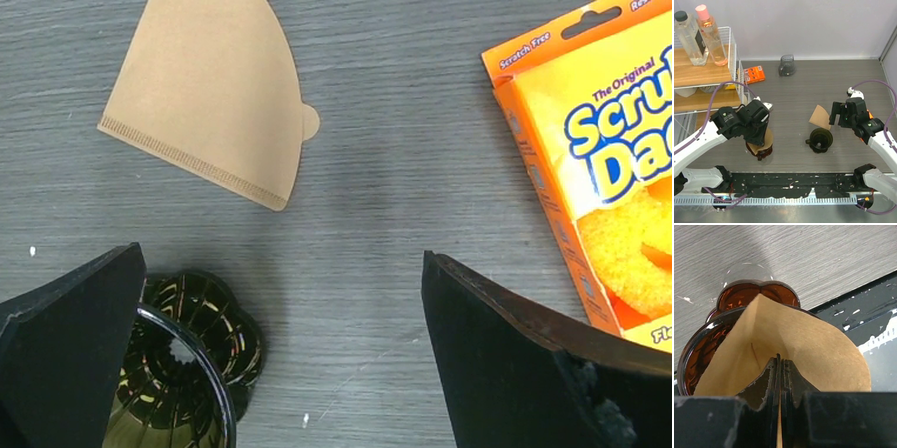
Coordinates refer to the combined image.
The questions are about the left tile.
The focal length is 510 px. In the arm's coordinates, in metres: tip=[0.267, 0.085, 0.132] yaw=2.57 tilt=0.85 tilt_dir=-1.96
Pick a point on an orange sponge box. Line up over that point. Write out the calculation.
Orange sponge box: at (658, 180)
Going straight down, the gripper lands at: (329, 225)
Error right in the image ≈ 0.136 m
Error up in the image ≈ 0.025 m
Image right, in the arm's axes = (cos(yaw), sin(yaw)) = (cos(2.57), sin(2.57)) = (-0.841, 0.541)
Image up, in the arm's axes = (-sin(yaw), cos(yaw)) = (-0.541, -0.841)
Move = error right · image right + error up · image up = 0.136 · (-0.841, 0.541) + 0.025 · (-0.541, -0.841) = (-0.128, 0.053) m
Target = tip + move = (0.267, 0.085) + (-0.128, 0.053) = (0.139, 0.138) m
Length of the move = √((-0.128)² + 0.053²) = 0.139 m
Lined up before moving (within 0.02 m)? 0.139 ≥ 0.02, so no
